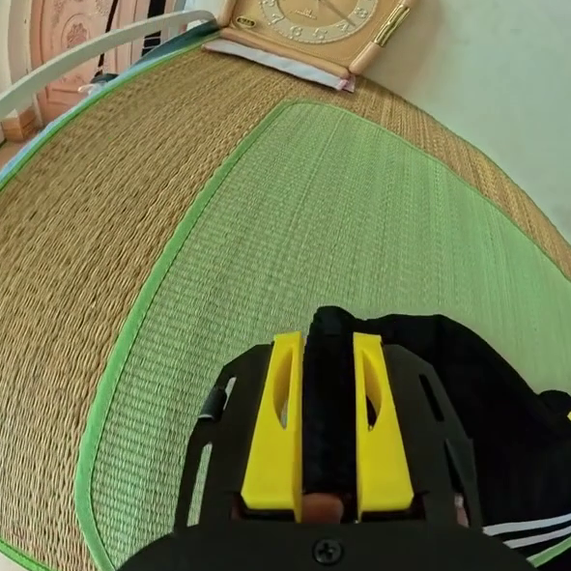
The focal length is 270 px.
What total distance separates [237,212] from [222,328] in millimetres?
157

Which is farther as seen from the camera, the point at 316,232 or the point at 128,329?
the point at 316,232

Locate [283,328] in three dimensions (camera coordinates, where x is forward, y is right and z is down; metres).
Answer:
(0.290, -0.003, 0.046)

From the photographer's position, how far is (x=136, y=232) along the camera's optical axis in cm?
30.1

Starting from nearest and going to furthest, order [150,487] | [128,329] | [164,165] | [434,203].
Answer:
[150,487]
[128,329]
[164,165]
[434,203]

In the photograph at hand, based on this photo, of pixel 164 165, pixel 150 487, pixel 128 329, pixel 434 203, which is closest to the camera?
pixel 150 487

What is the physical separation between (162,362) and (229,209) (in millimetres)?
205

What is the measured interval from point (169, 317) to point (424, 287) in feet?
1.150

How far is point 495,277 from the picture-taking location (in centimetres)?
46.2

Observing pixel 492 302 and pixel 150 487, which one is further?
pixel 492 302

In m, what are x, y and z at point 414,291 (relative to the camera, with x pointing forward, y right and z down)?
(0.372, 0.190, 0.003)

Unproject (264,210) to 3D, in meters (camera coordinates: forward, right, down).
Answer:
(0.364, -0.030, -0.101)

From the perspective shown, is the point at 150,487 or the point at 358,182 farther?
the point at 358,182

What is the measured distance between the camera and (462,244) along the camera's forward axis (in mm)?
467

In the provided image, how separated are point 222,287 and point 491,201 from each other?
0.759 m

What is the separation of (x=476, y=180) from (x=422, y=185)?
30.6 centimetres

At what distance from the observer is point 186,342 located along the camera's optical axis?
25.7 centimetres

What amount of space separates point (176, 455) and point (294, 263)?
0.247 m

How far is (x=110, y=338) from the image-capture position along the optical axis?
23.9 cm

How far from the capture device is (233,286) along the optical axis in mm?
300

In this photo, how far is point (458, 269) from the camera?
42.8 cm

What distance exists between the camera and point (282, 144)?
44.6 cm

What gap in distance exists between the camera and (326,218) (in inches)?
15.30
